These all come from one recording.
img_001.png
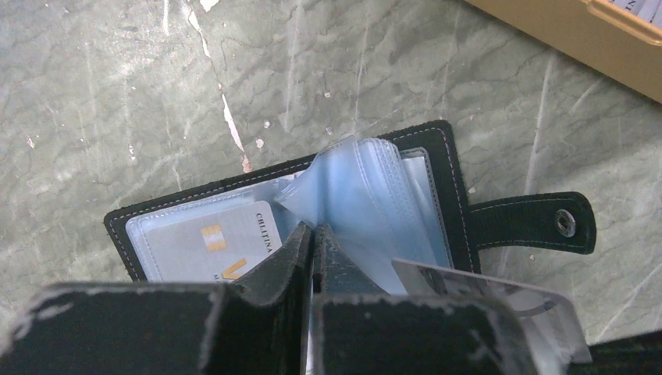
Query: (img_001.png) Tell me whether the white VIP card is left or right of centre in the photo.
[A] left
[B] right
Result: A
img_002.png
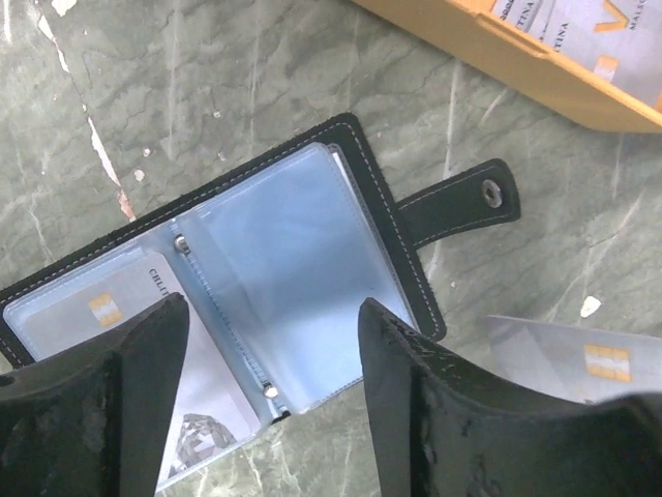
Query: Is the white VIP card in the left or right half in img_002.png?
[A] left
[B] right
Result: B
